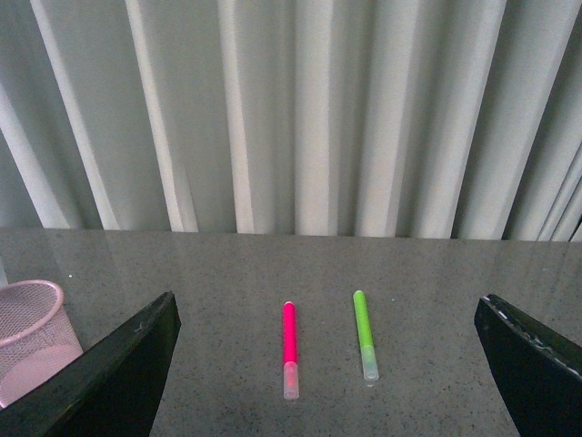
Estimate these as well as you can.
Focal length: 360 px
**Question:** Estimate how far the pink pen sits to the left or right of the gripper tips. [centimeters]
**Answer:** Left by 1.1 cm.

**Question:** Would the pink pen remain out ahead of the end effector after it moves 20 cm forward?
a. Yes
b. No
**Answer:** a. Yes

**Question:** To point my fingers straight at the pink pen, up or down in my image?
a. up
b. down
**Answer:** b. down

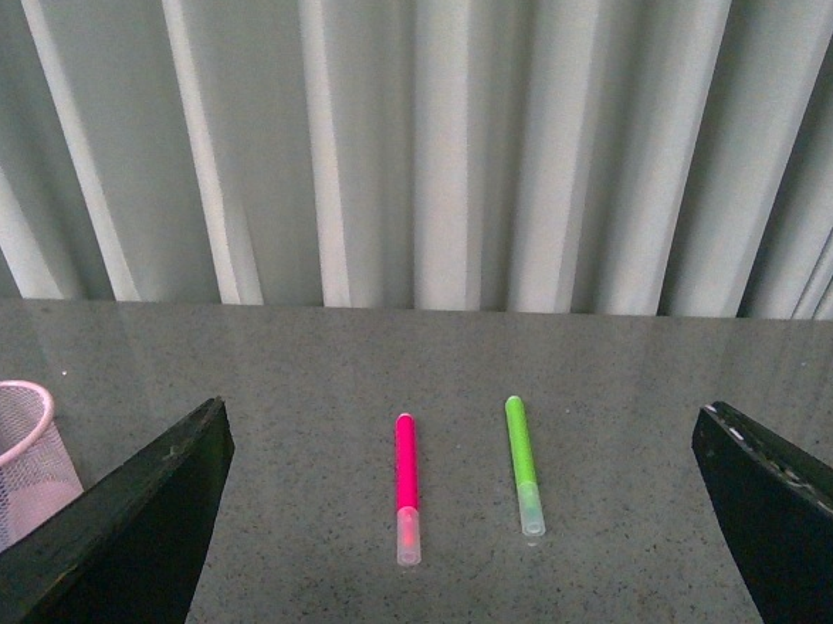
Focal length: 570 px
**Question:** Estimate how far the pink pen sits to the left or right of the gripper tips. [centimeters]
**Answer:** Left by 0.8 cm.

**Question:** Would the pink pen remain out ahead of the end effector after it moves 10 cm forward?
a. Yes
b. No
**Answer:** a. Yes

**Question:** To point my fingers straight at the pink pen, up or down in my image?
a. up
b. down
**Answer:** b. down

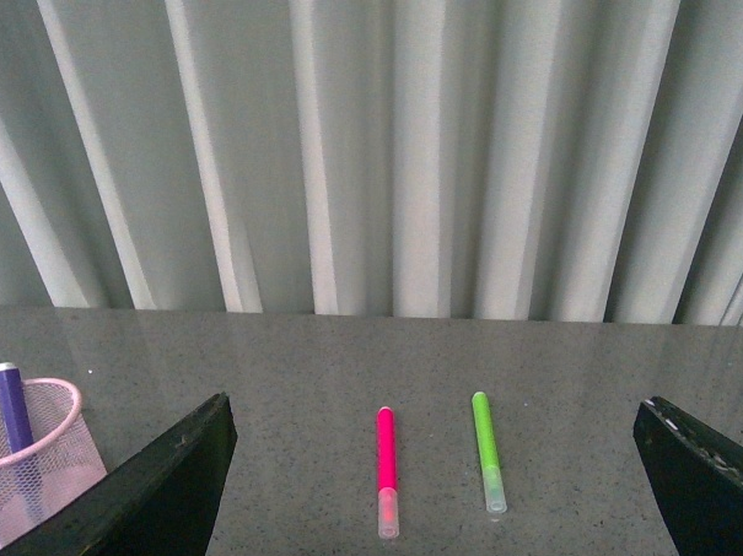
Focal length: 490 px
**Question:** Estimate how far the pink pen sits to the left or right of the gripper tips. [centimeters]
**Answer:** Left by 0.8 cm.

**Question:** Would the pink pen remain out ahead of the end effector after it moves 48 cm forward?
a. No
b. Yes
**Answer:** a. No

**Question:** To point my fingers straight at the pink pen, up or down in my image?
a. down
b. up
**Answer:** a. down

